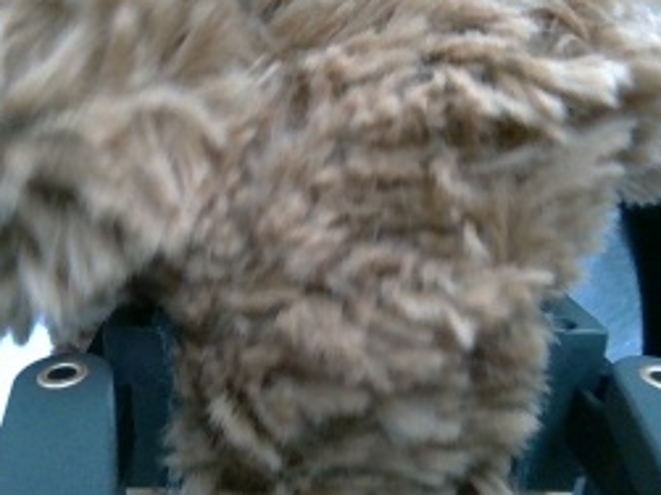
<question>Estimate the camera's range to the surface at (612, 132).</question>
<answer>0.073 meters</answer>
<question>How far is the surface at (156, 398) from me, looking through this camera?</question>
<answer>0.076 meters</answer>
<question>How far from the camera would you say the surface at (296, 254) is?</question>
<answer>0.072 meters</answer>
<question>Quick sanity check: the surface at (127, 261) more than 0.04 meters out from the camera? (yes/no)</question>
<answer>Yes</answer>
